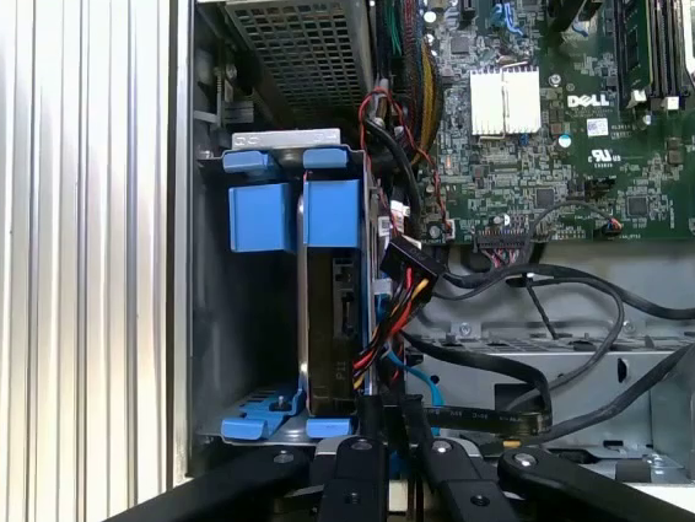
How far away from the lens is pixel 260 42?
0.730ft

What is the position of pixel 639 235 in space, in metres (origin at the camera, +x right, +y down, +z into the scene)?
(0.189, -0.017, 0.311)

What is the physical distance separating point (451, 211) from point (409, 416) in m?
0.207

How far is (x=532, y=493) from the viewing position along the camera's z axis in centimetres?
9.2

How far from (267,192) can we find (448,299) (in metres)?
0.171

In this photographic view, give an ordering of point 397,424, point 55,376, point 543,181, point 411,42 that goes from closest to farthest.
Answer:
point 397,424
point 411,42
point 543,181
point 55,376

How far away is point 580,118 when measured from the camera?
31.8cm

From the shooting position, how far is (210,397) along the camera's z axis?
20.6 centimetres

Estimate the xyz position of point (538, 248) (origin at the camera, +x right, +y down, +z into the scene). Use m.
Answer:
(0.128, -0.008, 0.324)

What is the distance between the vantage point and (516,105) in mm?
317

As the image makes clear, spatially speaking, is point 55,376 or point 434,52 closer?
point 434,52

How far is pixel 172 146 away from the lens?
187 mm

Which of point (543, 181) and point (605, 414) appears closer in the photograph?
point (605, 414)

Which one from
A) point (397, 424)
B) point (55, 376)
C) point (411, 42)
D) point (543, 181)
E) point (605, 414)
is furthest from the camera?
point (55, 376)

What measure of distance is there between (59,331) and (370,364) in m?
0.281

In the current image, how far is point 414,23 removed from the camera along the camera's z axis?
262 mm

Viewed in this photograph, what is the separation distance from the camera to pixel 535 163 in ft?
1.046

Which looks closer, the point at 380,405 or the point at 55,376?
the point at 380,405

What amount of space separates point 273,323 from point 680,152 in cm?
28.2

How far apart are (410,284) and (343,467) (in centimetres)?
9.3

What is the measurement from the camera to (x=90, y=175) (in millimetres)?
367

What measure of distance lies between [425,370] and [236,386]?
94mm

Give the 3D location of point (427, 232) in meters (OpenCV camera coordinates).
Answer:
(0.053, -0.019, 0.322)
